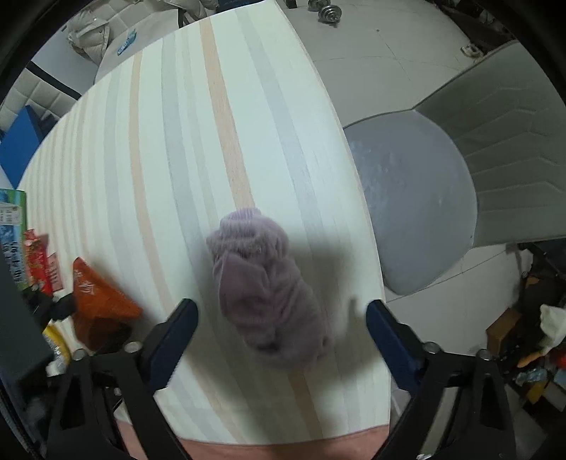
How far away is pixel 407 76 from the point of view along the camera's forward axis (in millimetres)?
723

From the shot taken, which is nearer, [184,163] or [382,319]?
[382,319]

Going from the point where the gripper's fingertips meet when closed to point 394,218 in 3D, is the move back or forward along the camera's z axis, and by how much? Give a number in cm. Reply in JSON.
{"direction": "forward", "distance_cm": 27.8}

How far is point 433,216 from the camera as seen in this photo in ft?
1.288

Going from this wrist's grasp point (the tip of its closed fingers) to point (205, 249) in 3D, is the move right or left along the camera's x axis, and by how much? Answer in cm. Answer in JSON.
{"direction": "left", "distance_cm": 5.2}

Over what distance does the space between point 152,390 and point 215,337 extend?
0.309 ft

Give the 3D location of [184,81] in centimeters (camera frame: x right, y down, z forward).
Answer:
(-8.0, -13.1, 13.2)

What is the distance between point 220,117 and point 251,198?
0.215ft

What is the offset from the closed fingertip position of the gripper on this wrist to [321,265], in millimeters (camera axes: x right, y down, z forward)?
(24, -20, 6)

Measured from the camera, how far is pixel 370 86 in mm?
749

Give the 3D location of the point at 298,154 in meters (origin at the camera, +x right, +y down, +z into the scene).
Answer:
(0.011, -0.054, 0.131)

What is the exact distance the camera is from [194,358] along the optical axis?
0.149m

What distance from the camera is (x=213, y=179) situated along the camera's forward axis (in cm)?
13.7

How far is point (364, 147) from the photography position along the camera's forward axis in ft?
1.334

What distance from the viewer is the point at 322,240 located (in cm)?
13.4

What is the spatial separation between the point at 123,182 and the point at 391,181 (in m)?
0.450

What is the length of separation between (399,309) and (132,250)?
973mm

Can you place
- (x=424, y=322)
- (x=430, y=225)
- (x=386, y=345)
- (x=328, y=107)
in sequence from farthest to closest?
(x=424, y=322) > (x=430, y=225) > (x=328, y=107) > (x=386, y=345)

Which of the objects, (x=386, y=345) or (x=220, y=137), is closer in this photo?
(x=386, y=345)

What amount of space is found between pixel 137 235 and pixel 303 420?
0.217 metres

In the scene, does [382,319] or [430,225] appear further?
[430,225]

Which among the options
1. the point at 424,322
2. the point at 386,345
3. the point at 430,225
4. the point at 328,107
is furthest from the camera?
the point at 424,322

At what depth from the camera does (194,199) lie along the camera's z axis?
0.455 ft

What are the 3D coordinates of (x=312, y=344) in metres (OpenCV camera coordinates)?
(0.019, 0.065, 0.122)

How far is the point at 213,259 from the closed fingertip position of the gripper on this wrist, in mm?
53

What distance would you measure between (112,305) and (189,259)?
0.268 feet

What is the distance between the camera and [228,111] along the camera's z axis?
132 millimetres
